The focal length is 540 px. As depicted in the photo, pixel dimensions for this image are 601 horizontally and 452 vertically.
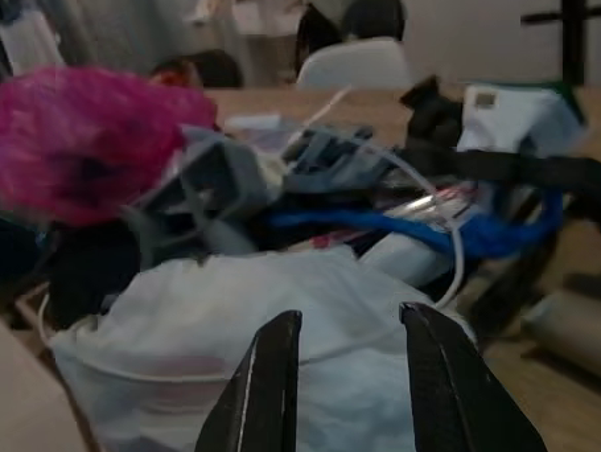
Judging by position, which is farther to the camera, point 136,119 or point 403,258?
point 136,119

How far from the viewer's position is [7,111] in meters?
0.420

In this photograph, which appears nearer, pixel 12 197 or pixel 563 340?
pixel 563 340

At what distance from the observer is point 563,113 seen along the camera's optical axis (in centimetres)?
37.1

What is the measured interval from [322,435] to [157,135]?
328 mm

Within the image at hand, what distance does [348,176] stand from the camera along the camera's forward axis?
36.3 centimetres

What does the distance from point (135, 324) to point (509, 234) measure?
0.202m

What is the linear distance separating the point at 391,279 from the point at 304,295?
1.71 inches

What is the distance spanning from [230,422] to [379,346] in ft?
0.445

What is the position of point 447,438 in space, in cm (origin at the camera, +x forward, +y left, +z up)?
(7.4, -2.1, -3.0)

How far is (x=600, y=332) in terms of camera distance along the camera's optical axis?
0.858 feet

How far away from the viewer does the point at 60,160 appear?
0.407 meters

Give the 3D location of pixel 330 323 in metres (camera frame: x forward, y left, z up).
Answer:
(0.211, -0.012, -0.039)

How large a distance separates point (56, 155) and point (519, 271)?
0.336m

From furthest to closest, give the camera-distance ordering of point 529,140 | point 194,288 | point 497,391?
point 529,140
point 194,288
point 497,391

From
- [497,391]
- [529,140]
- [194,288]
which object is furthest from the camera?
[529,140]

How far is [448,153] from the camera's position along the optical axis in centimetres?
34.5

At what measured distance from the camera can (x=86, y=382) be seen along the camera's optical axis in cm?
23.6

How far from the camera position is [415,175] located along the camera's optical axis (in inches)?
13.76

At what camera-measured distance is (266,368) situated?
0.083m

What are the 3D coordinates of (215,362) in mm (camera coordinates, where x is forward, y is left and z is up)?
(206, 33, -53)

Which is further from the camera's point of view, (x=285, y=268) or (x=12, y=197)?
(x=12, y=197)

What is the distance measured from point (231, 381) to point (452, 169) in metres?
0.282
